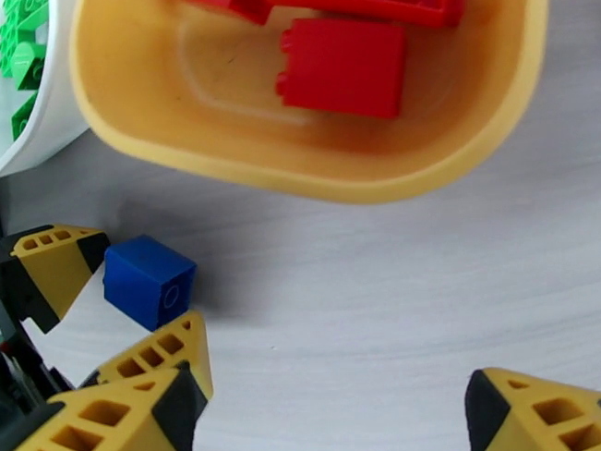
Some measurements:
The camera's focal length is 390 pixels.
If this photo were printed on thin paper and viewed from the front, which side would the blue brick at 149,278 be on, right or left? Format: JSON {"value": "left"}
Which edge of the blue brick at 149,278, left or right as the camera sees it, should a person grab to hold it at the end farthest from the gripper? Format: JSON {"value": "left"}
